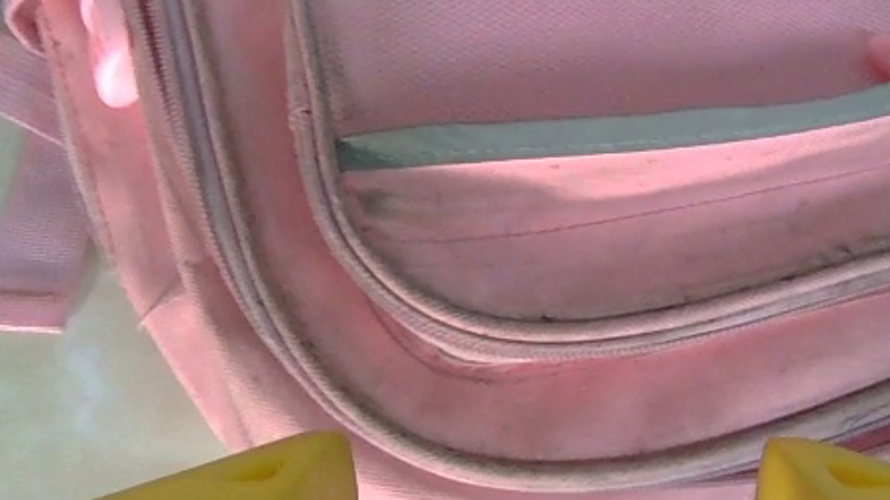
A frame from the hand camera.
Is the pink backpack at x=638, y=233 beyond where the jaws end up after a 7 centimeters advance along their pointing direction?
yes

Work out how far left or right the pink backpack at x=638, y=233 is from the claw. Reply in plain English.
The arm's lateral step to align the jaws with the pink backpack at x=638, y=233 is 2.0 centimeters right.

